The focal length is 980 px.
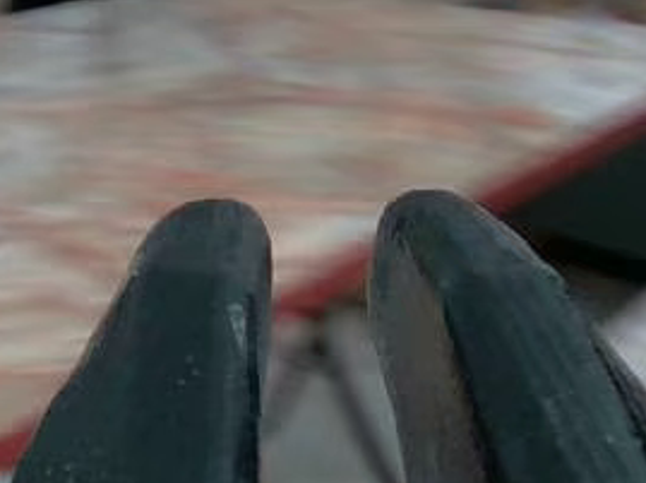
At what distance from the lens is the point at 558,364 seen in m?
0.070

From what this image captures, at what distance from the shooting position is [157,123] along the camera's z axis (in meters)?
0.828

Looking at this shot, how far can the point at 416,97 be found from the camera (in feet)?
2.823

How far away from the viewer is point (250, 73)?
3.149 ft

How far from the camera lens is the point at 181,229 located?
0.304ft

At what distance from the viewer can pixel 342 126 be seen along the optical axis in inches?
31.50

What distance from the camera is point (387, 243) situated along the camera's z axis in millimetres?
97
